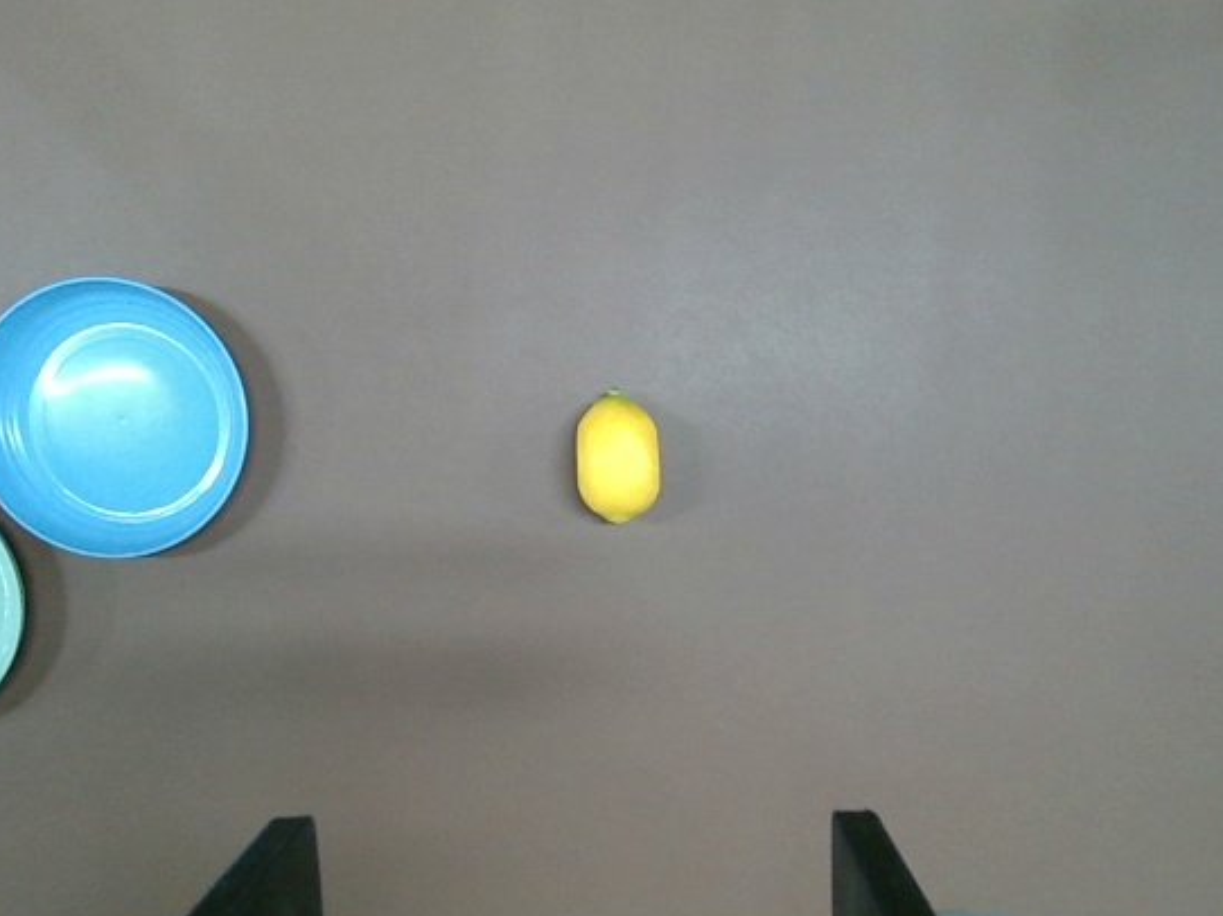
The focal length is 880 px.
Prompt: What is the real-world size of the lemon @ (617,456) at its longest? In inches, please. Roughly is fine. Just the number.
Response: 4

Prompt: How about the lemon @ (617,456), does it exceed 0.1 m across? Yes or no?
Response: no

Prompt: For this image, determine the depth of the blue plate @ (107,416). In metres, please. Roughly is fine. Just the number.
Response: 0.62

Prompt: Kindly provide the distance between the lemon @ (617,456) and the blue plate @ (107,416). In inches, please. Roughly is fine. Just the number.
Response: 15

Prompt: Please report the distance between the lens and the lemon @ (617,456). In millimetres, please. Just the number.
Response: 586

